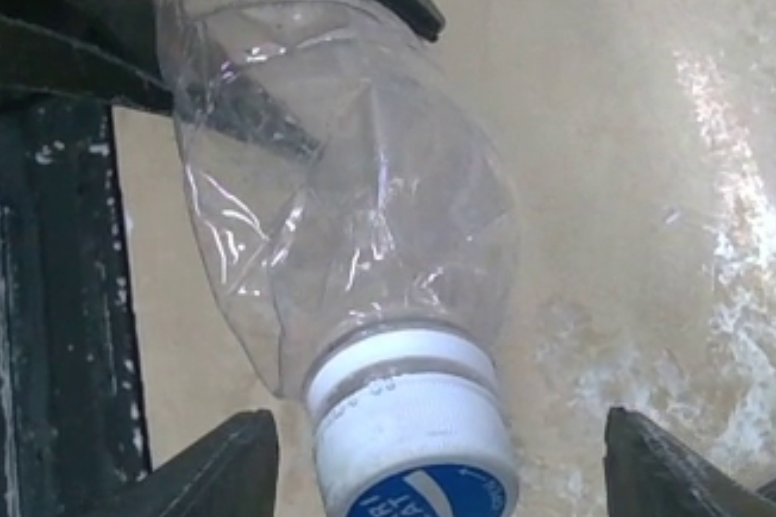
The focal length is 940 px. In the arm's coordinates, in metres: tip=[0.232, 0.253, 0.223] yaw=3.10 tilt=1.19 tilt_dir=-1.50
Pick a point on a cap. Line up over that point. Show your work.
Cap: pixel (412, 437)
Where the gripper would land: (436, 432)
Offset right in the picture ≈ 0.002 m
Offset up in the picture ≈ -0.004 m
Picture right, in the arm's axes = (cos(yaw), sin(yaw)) = (cos(3.10), sin(3.10)) = (-0.999, 0.042)
Picture up, in the arm's axes = (-sin(yaw), cos(yaw)) = (-0.042, -0.999)
Move = offset right * picture right + offset up * picture up = 0.002 * (-0.999, 0.042) + (-0.004) * (-0.042, -0.999) = (-0.002, 0.004) m
Target = tip + move = (0.232, 0.253) + (-0.002, 0.004) = (0.230, 0.257) m
Distance to move = sqrt((-0.002)^2 + 0.004^2) = 0.004 m
Lined up to begin with (within 0.02 m)? 0.004 < 0.02, so yes
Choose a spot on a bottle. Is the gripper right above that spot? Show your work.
Bottle: pixel (348, 196)
Where the gripper would land: (436, 432)
Offset right in the picture ≈ -0.014 m
Offset up in the picture ≈ 0.039 m
Picture right, in the arm's axes = (cos(yaw), sin(yaw)) = (cos(3.10), sin(3.10)) = (-0.999, 0.042)
Picture up, in the arm's axes = (-sin(yaw), cos(yaw)) = (-0.042, -0.999)
Move = offset right * picture right + offset up * picture up = -0.014 * (-0.999, 0.042) + 0.039 * (-0.042, -0.999) = (0.012, -0.040) m
Target = tip + move = (0.232, 0.253) + (0.012, -0.040) = (0.244, 0.213) m
Distance to move = sqrt(0.012^2 + (-0.040)^2) = 0.042 m
Lined up (within 0.02 m)? 0.042 >= 0.02, so no
